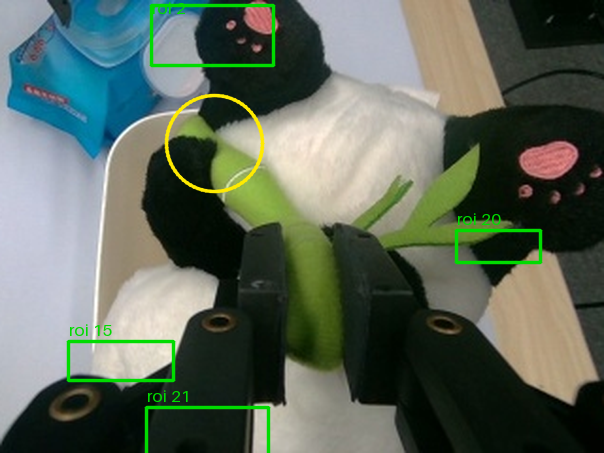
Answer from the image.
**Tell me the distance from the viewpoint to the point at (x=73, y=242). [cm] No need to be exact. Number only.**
36

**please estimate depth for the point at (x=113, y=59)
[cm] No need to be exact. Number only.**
34

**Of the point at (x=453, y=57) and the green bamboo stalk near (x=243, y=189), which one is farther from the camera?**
point at (x=453, y=57)

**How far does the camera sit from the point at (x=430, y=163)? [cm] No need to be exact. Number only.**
16

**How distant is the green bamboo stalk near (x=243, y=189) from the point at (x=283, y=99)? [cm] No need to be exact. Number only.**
4

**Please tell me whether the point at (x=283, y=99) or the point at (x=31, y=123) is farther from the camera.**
point at (x=31, y=123)

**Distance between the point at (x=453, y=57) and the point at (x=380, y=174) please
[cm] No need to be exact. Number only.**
40

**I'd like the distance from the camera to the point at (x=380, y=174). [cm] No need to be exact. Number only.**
15

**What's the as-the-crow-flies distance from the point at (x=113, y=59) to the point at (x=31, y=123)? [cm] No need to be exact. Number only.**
13

